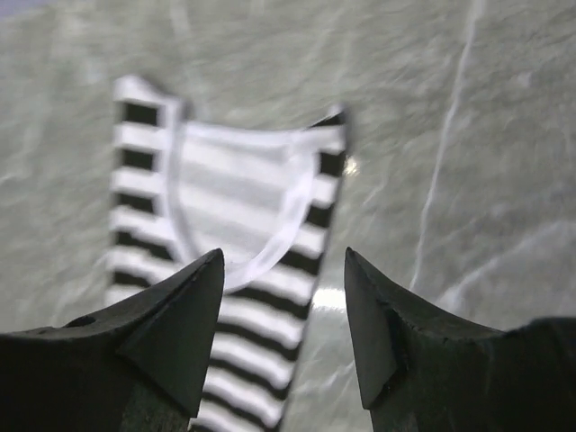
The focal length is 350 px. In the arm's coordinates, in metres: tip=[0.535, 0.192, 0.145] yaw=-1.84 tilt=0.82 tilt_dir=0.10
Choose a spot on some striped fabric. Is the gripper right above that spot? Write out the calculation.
Striped fabric: pixel (199, 188)
Spot straight below the gripper: (348, 220)
Offset right in the image ≈ -0.126 m
Offset up in the image ≈ 0.022 m
Image right, in the arm's axes = (cos(yaw), sin(yaw)) = (cos(-1.84), sin(-1.84)) = (-0.266, -0.964)
Image up, in the arm's axes = (-sin(yaw), cos(yaw)) = (0.964, -0.266)
Move = offset right × image right + offset up × image up = -0.126 × (-0.266, -0.964) + 0.022 × (0.964, -0.266) = (0.055, 0.116) m
Target = tip + move = (0.535, 0.192) + (0.055, 0.116) = (0.590, 0.308) m
Length of the move = √(0.055² + 0.116²) = 0.128 m
Lined up (within 0.02 m)? 0.128 ≥ 0.02, so no
